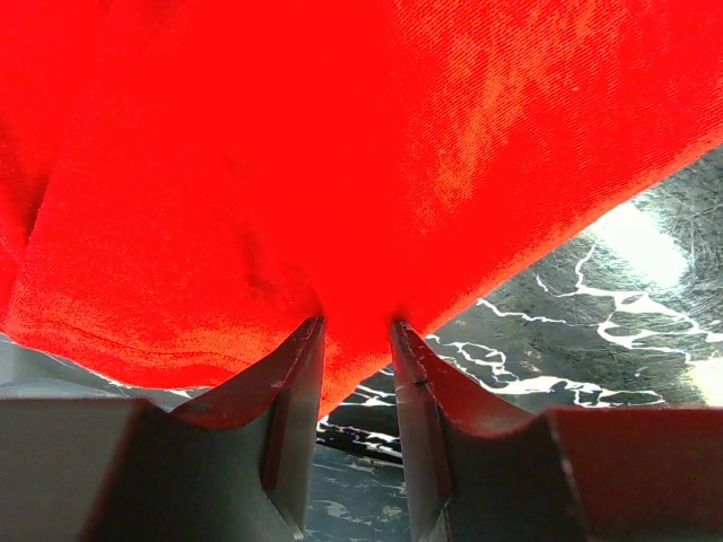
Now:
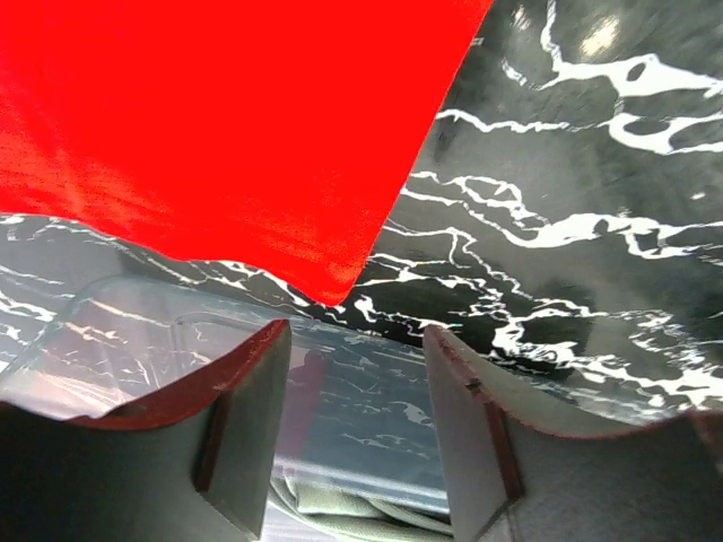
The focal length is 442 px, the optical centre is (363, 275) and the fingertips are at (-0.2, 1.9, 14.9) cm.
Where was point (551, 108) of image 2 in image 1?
[560, 309]
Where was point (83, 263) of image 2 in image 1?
out of view
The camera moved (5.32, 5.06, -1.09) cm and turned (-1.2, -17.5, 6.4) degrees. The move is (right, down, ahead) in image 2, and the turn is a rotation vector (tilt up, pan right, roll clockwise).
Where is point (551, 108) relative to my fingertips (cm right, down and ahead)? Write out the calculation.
In image 1: (560, 309)
Lens distortion: small
Without the rotation = (560, 309) rotated by (1.2, 17.5, -6.4) degrees = (757, 270)
Disparity in x = 757 − 551 = 206 px
Pixels from centre = 757 − 363 = 394 px
Depth = (focal length × move right − pixels from centre × move ahead) / disparity = (442 × 5.32 − 394 × (-1.09)) / 206 = (2351.44 − (-429.46)) / 206 = 2780.9 / 206 = 13.5 cm
Right of the camera = (x − centre x) × depth / focal length = (551 − 363) × 13.5 / 442 = 5.7 cm
Down from the camera = (y − centre y) × depth / focal length = (108 − 275) × 13.5 / 442 = -5.1 cm
From the fingertips = (right, down, depth) − fingertips = (5.7, -5.1, 13.5) − (-0.2, 1.9, 14.9) = (5.9, -7.0, -1.4) cm
Between the fingers? no
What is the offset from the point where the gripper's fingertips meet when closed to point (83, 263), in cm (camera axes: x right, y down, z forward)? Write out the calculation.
In image 1: out of view, so can't triangulate
Depth by eye ≈ 23.4 cm
Right of the camera ≈ -15.0 cm
Down from the camera ≈ -0.6 cm
From the fingertips = (right, down, depth) − fingertips = (-15.0, -0.6, 23.4) − (-0.2, 1.9, 14.9) = (-14.8, -2.5, 8.5) cm
Between the fingers? no
